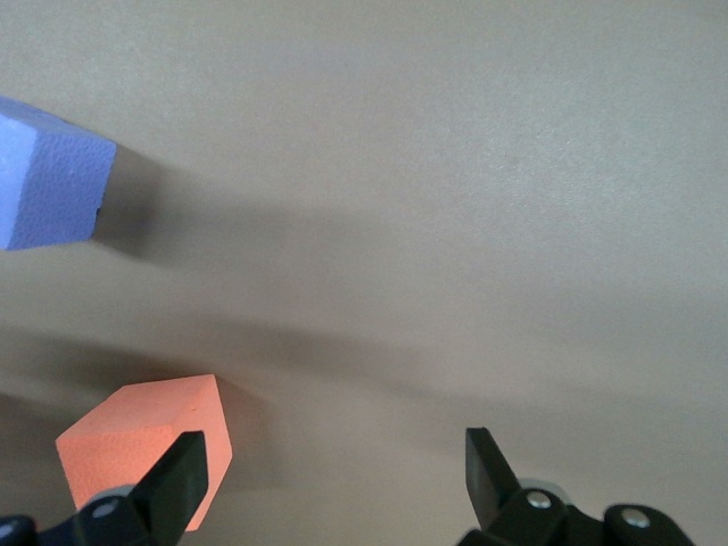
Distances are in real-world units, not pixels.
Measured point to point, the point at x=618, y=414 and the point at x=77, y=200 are 13.1 in apart.
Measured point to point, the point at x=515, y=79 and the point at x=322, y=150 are 4.3 in apart.
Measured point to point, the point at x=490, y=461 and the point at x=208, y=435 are 7.0 in apart.
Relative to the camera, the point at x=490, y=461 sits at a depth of 4.9 in.
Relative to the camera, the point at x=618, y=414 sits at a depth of 10.5 in.
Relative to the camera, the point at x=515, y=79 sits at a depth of 9.1 in.
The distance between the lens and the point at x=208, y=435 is 9.7 in.
